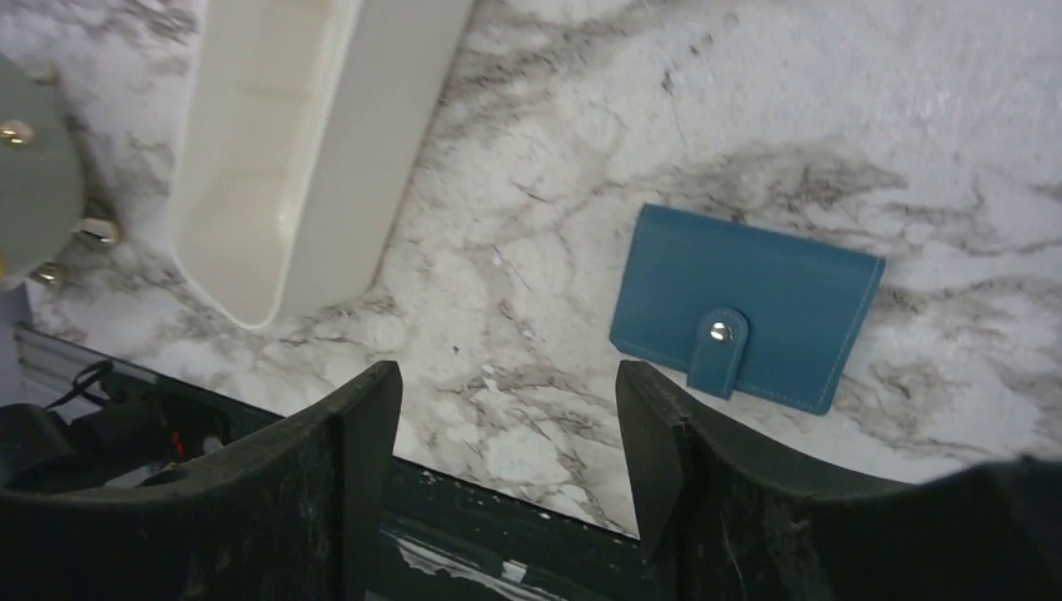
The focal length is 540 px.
What width must the gripper clear to close on the card holder? In mm, please.
approximately 102 millimeters
Find the depth of the white tray. In mm, please.
approximately 243 millimeters
How far apart, point to point, are the card holder at (743, 306) and the white tray at (329, 94)? In mm, please.
approximately 209 millimeters
